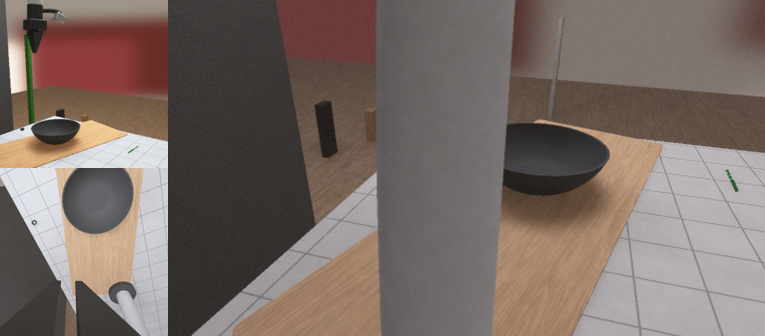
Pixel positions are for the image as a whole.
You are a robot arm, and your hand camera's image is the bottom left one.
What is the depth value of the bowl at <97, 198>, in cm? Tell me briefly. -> The range from the camera to the bowl at <97, 198> is 35.9 cm.
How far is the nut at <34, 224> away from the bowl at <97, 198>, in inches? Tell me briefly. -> The estimated distance from the bowl at <97, 198> to the nut at <34, 224> is 7.1 in.
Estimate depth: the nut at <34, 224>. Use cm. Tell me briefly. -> Along the camera's viewing axis, the nut at <34, 224> is 37.5 cm out.
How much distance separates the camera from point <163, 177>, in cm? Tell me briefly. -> From the viewpoint of this photo, point <163, 177> is 35.6 cm away.
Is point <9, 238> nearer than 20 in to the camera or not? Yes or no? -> No
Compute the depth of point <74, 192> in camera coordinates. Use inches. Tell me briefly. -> The camera sees point <74, 192> at a depth of 13.3 in.
